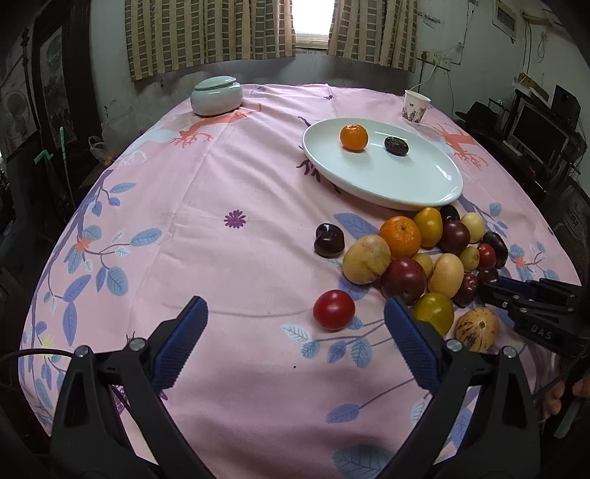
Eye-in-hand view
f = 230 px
A gripper closing on the small red tomato located at (335,308) needs an opening of about 31 millimeters.
Along the camera's viewing axis, the paper cup is 433 millimeters out.
Looking at the white plate and the small red tomato located at (335,308), the one further back is the white plate.
